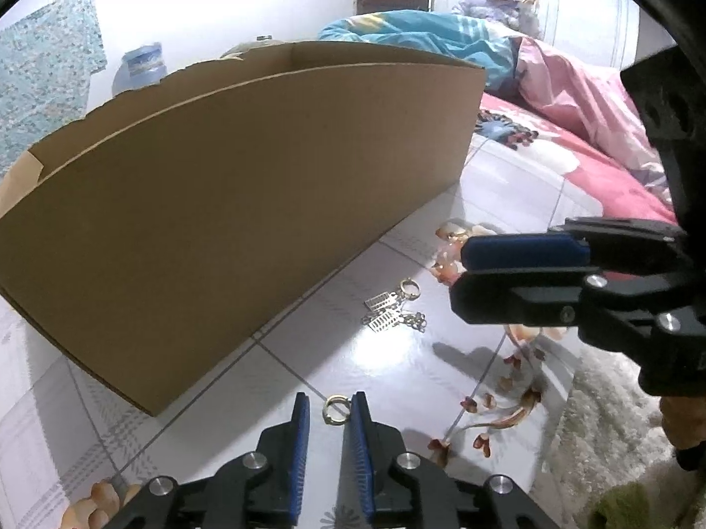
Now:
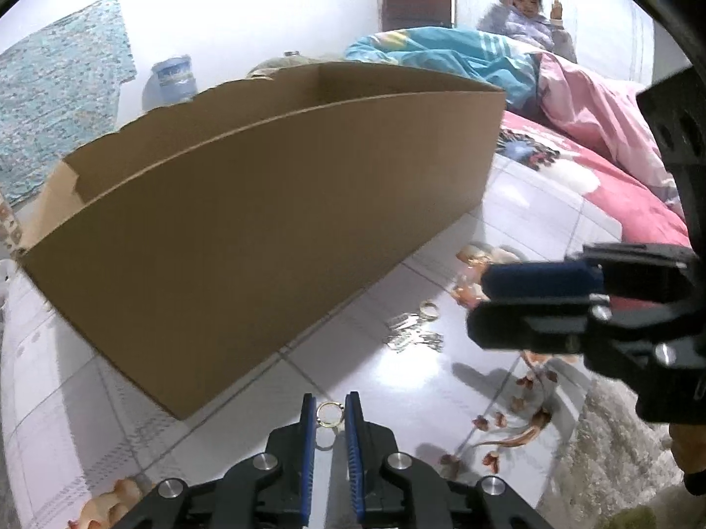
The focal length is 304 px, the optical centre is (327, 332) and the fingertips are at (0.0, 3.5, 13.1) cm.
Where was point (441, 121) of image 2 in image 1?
[420, 95]
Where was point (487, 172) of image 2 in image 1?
[466, 150]
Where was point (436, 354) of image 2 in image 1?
[419, 334]
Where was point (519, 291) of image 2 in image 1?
[507, 262]
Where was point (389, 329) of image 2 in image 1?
[369, 309]
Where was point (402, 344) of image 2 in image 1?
[383, 324]
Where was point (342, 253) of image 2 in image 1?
[318, 230]
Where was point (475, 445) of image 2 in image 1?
[464, 428]
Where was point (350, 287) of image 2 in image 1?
[325, 268]
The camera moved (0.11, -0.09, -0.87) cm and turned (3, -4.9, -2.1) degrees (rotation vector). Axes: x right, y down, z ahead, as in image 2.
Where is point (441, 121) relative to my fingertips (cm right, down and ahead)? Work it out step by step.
Match in image 1: (420, 95)
Lens distortion: noticeable, but triangulation still works here
Without the rotation = (420, 95) rotated by (-3, 4.9, 2.1) degrees = (453, 117)
Disparity in x = 453 - 441 = 12 px
Pixels from centre = 453 - 327 = 126 px
Depth = (focal length · move right - pixels from centre · move ahead) / disparity = (304 · 0.11 - 126 · (-0.87)) / 12 = (33.44 - (-109.62)) / 12 = 143.06 / 12 = 11.9 cm
Right of the camera ≈ 5.8 cm
Down from the camera ≈ -10.7 cm
From the fingertips = (right, down, depth) - fingertips = (5.8, -10.7, 11.9) - (0.0, 3.5, 13.1) = (5.8, -14.2, -1.2) cm
Is that point where the fingertips would close? no
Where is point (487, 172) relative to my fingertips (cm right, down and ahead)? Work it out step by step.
Match in image 1: (466, 150)
Lens distortion: too large to triangulate
Depth by eye ≈ 20.8 cm
Right of the camera ≈ 13.7 cm
Down from the camera ≈ -13.7 cm
From the fingertips = (right, down, depth) - fingertips = (13.7, -13.7, 20.8) - (0.0, 3.5, 13.1) = (13.7, -17.2, 7.7) cm
Is that point where the fingertips would close? no
